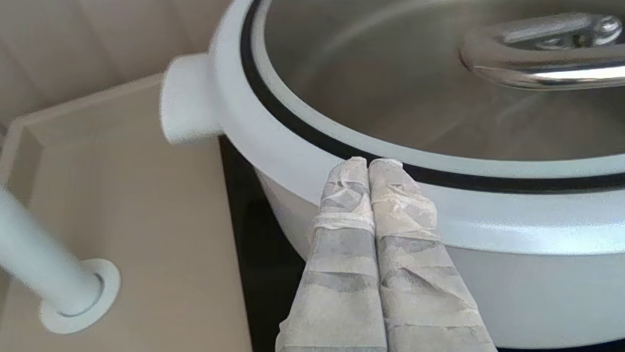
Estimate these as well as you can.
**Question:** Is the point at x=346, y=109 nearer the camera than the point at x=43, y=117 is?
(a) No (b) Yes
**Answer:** (b)

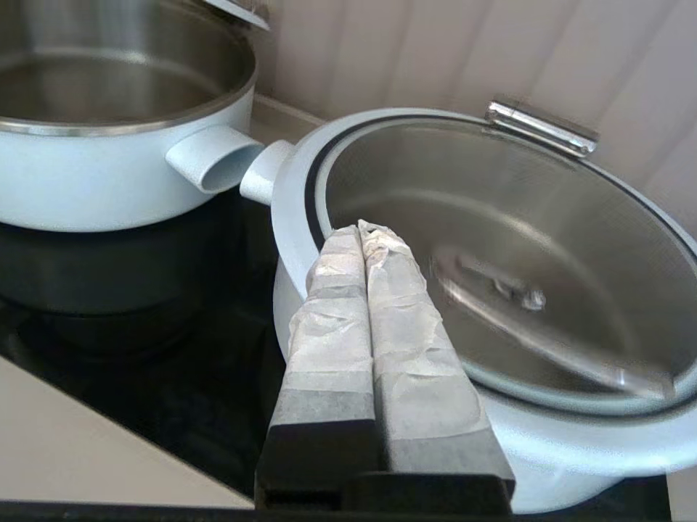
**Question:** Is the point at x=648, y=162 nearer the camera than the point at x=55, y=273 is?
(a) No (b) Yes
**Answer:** (a)

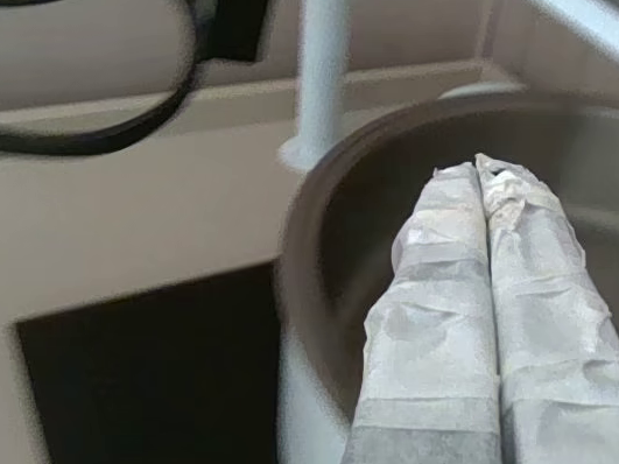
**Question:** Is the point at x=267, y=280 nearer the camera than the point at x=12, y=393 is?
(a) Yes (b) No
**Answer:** (b)

